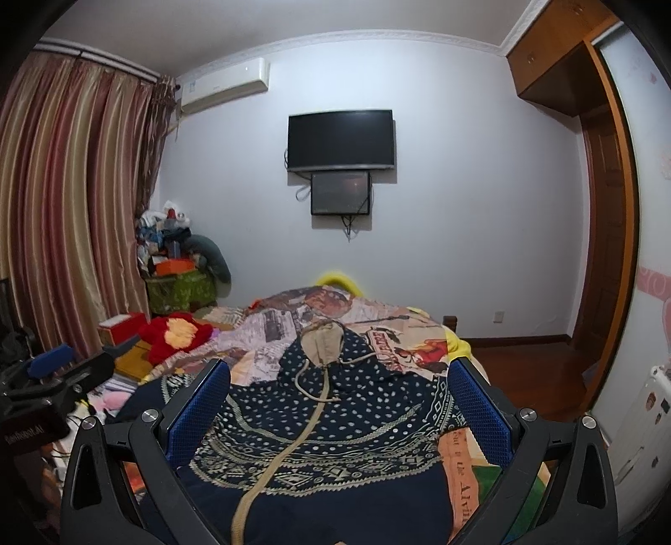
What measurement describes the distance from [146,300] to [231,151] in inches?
53.44

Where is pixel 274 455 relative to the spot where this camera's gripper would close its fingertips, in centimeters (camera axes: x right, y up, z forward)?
(-9.4, -21.6, 17.8)

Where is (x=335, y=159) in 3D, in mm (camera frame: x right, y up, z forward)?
(-18, 832, 1598)

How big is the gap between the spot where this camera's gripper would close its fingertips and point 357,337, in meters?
0.59

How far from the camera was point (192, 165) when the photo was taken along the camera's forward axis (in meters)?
1.82

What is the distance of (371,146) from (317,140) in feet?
1.23

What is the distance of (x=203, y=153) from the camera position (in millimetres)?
1781

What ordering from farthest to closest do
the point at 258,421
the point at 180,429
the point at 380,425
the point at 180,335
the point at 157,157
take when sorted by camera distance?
the point at 157,157 → the point at 180,335 → the point at 258,421 → the point at 380,425 → the point at 180,429

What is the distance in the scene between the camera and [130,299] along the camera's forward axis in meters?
1.49

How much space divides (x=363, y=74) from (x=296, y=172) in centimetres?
94.4

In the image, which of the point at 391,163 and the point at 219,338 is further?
the point at 391,163

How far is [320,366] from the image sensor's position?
62.8 centimetres

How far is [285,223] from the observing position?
182.4 cm

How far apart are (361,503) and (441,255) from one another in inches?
67.39

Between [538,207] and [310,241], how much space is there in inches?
70.53

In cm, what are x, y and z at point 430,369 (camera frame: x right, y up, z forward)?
(24.2, -22.7, 62.3)

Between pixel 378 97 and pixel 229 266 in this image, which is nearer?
pixel 378 97

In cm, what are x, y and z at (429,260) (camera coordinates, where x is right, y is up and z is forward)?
(63.7, 15.7, 172.7)

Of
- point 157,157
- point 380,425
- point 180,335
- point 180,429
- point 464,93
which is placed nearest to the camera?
point 180,429

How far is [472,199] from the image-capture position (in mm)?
1569

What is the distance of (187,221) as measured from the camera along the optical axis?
171.1 cm

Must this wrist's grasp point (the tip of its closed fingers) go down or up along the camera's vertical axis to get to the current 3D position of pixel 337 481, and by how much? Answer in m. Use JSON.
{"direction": "down", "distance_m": 0.201}

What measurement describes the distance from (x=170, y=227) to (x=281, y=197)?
905 mm

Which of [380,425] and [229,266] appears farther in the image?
[229,266]

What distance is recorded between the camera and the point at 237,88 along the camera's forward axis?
4.993ft

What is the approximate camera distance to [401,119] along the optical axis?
59.56 inches

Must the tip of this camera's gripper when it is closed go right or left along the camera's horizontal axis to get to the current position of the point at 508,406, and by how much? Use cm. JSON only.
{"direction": "right", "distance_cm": 6.1}
